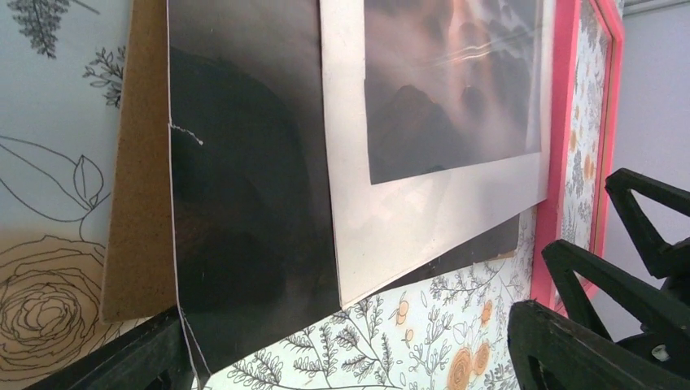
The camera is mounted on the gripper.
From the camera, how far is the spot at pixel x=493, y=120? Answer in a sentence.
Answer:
Seen from the camera, the spot at pixel x=493, y=120 lies at a depth of 256 mm.
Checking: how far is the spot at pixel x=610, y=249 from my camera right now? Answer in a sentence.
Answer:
The distance from the camera to the spot at pixel x=610, y=249 is 638 mm.
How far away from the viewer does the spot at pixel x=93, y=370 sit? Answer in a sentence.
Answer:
The camera is separated from the spot at pixel x=93, y=370 by 61 mm.
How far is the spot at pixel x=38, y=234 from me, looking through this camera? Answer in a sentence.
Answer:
Relative to the camera, the spot at pixel x=38, y=234 sits at a depth of 83 mm.
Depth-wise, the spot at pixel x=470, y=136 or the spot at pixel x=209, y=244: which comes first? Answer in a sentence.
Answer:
The nearer to the camera, of the spot at pixel x=470, y=136 and the spot at pixel x=209, y=244, is the spot at pixel x=209, y=244.
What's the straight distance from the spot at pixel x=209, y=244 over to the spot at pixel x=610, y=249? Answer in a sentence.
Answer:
The real-world distance between the spot at pixel x=209, y=244 and the spot at pixel x=610, y=249 is approximately 752 mm.
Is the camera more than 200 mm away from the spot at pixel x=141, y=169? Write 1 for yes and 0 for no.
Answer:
0
